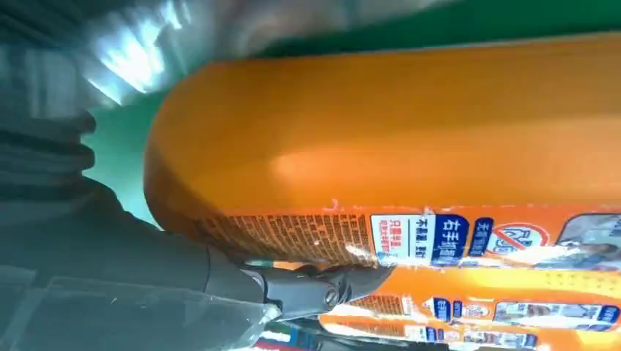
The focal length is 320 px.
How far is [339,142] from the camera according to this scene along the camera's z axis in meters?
0.084
